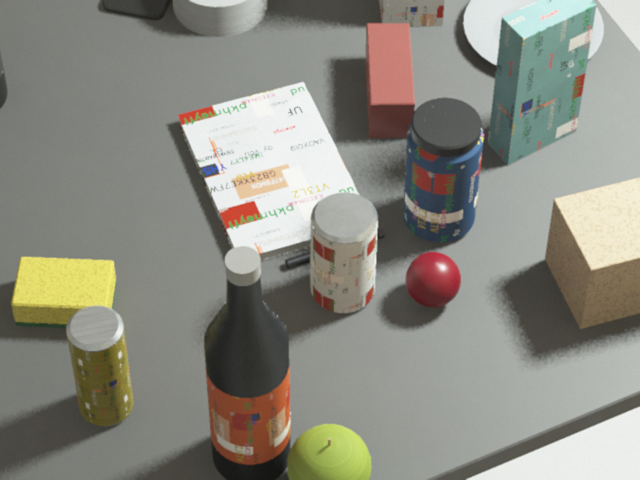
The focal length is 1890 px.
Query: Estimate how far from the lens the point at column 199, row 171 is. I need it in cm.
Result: 205 centimetres
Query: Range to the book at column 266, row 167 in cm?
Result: 204 centimetres
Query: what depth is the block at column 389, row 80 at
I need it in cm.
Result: 206 centimetres
